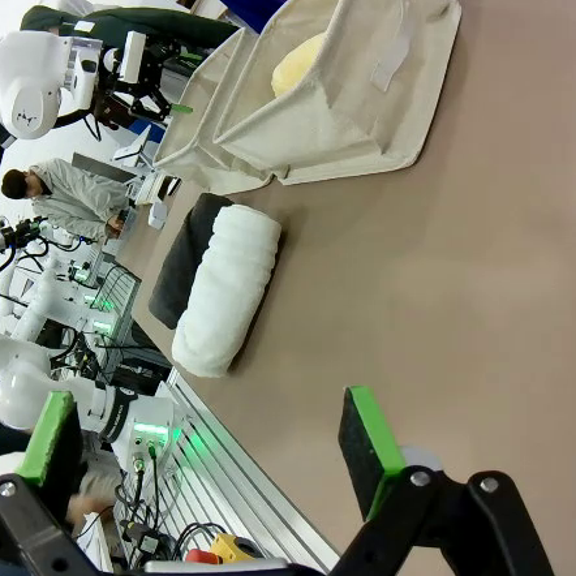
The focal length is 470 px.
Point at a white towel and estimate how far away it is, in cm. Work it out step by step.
Pixel: (239, 258)
Edge pixels: (197, 374), (256, 211)
Apparent size = √((256 − 197)² + (374 − 211)²) = 173 px
Actual size ≈ 20.6 cm
Distance = focal length × actual size / apparent size = 470 × 20.6 / 173 = 56.0 cm
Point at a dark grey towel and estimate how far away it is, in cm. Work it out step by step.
Pixel: (170, 297)
Edge pixels: (159, 320), (215, 195)
Apparent size = √((215 − 159)² + (320 − 195)²) = 137 px
Actual size ≈ 21.2 cm
Distance = focal length × actual size / apparent size = 470 × 21.2 / 137 = 72.7 cm
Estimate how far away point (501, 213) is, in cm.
29.7
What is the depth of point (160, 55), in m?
0.72
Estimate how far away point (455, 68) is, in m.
0.39
